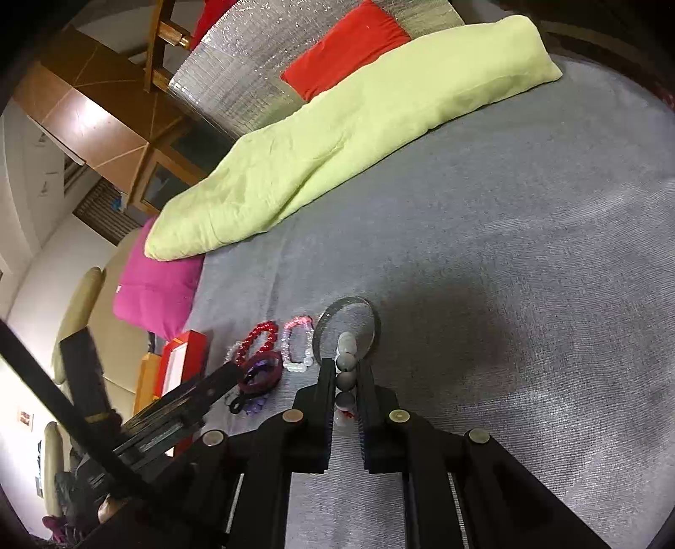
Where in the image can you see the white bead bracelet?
(347, 363)

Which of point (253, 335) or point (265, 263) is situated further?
point (265, 263)

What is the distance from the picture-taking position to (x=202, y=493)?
0.041 meters

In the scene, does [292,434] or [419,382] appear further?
[419,382]

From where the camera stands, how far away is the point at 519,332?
0.118m

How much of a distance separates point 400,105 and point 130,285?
78.7 cm

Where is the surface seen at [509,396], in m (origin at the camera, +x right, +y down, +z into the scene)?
(0.086, 0.051, 0.106)

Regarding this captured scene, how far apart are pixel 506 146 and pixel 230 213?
42.6 cm

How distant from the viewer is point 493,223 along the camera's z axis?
0.158 metres

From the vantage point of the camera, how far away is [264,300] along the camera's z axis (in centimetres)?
32.2

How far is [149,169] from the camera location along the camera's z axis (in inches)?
28.60

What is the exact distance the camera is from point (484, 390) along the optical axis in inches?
4.60

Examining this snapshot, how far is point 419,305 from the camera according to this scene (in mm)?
170

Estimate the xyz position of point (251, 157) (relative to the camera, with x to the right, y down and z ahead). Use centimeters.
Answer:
(-18.4, -28.4, 45.0)

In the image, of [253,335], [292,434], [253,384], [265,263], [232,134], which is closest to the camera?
[292,434]

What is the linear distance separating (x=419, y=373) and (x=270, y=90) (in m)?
1.000

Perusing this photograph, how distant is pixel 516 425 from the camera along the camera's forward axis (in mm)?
96
